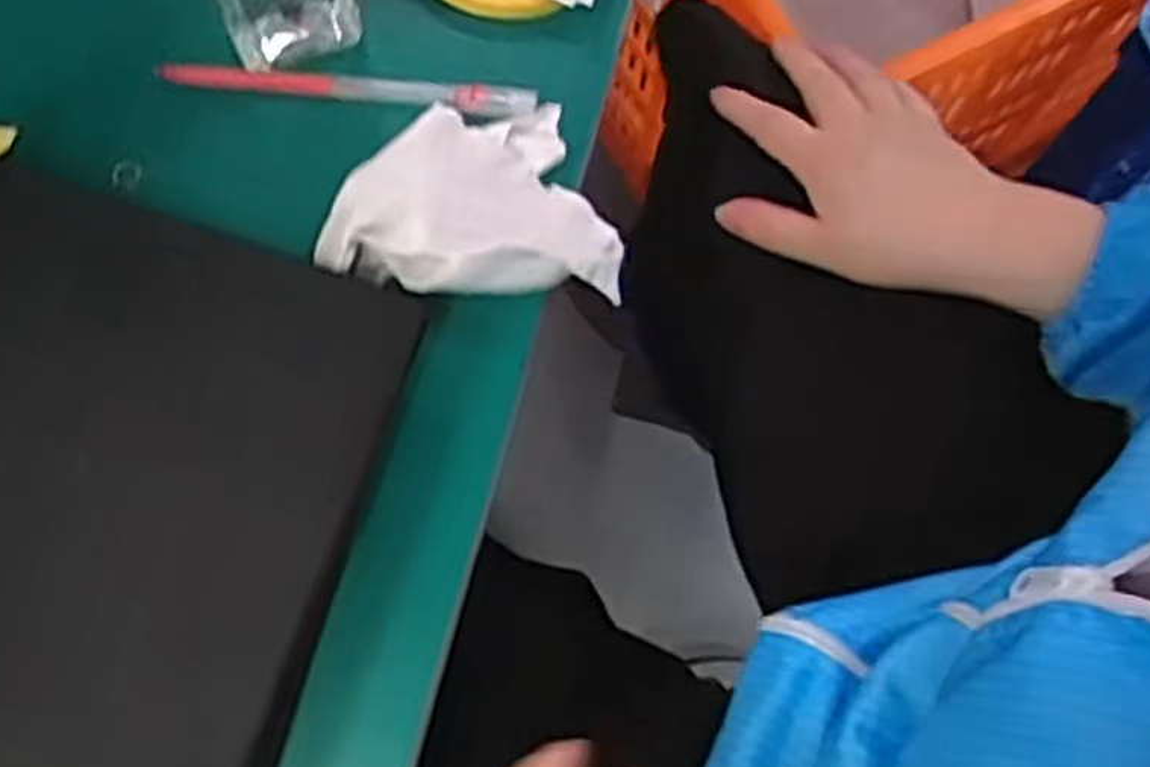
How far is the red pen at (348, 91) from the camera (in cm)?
47.2
